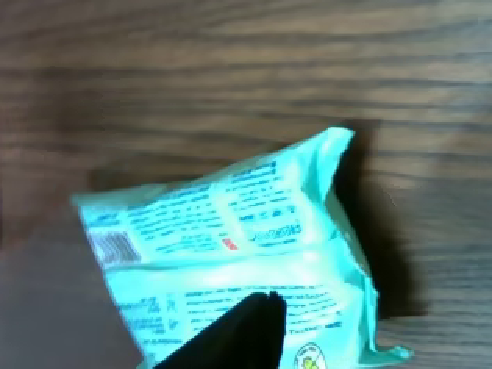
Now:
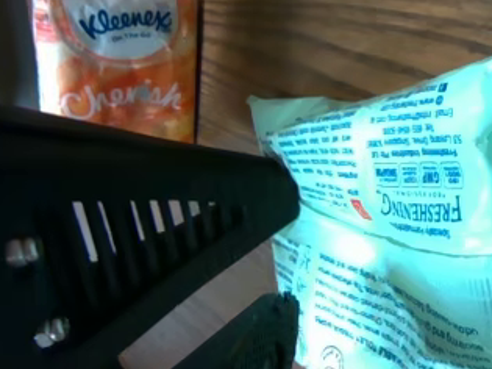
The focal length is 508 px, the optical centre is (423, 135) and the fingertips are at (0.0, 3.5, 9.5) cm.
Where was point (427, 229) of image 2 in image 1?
[282, 241]
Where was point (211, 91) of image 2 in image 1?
[14, 192]
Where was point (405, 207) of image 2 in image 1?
[265, 233]
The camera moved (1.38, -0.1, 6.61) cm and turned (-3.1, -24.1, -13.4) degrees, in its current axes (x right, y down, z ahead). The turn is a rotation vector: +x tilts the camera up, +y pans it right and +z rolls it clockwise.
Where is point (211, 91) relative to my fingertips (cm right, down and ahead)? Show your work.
Match in image 1: (14, 192)
Lens distortion: small
Without the rotation = (14, 192) rotated by (3.1, 24.1, 13.4) degrees = (289, 100)
Parallax in x = 289 - 211 = 78 px
Pixels from centre = 289 - 423 = -134 px
Depth = (focal length * move right - pixels from centre * move ahead) / parallax = (508 * 1.38 - (-134) * 6.61) / 78 = (701.04 - (-885.74)) / 78 = 1586.78 / 78 = 20.3 cm
Right of the camera = (x - centre x) * depth / focal length = (211 - 423) * 20.3 / 508 = -8.5 cm
Down from the camera = (y - centre y) * depth / focal length = (91 - 135) * 20.3 / 508 = -1.8 cm
From the fingertips = (right, down, depth) - fingertips = (-8.5, -1.8, 20.3) - (0.0, 3.5, 9.5) = (-8.5, -5.3, 10.8) cm
If I closed now, would that point be between the fingertips? no
